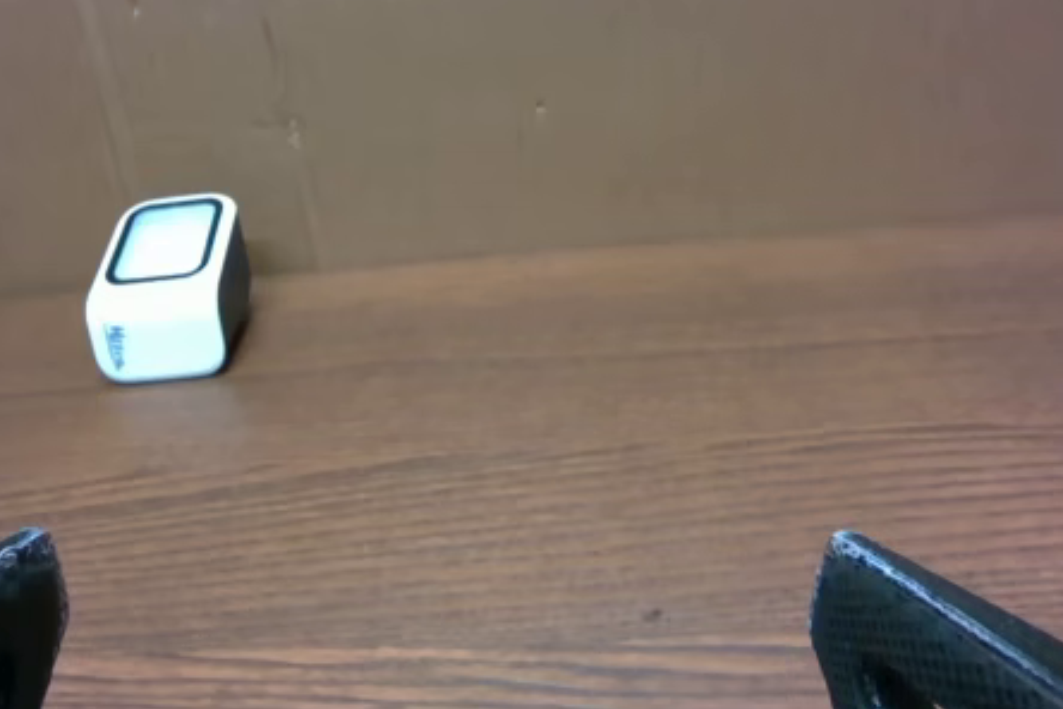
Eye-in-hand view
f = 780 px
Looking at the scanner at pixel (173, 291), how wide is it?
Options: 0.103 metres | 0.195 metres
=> 0.103 metres
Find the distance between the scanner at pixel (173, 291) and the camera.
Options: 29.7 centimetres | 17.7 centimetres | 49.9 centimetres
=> 49.9 centimetres
